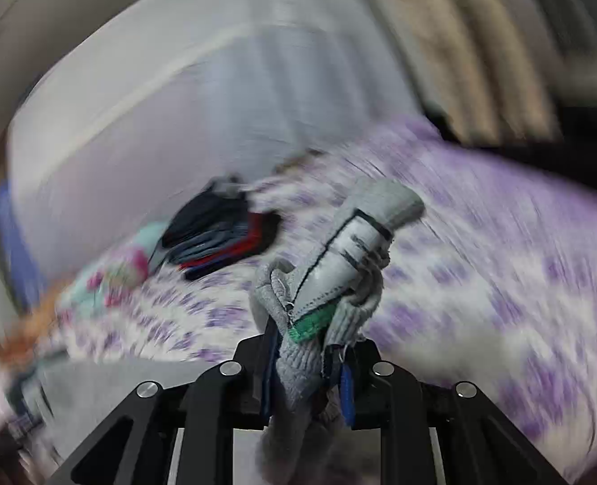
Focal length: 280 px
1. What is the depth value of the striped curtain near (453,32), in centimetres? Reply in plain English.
Somewhere near 38.4cm.
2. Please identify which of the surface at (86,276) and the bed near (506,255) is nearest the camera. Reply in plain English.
The nearer one is the bed near (506,255).
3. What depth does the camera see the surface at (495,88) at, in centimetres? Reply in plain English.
It's roughly 41.0cm from the lens.
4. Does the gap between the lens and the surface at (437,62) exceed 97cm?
no
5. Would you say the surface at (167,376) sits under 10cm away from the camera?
no
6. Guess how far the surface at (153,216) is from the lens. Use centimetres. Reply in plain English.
The camera is 101.1cm from the surface at (153,216).
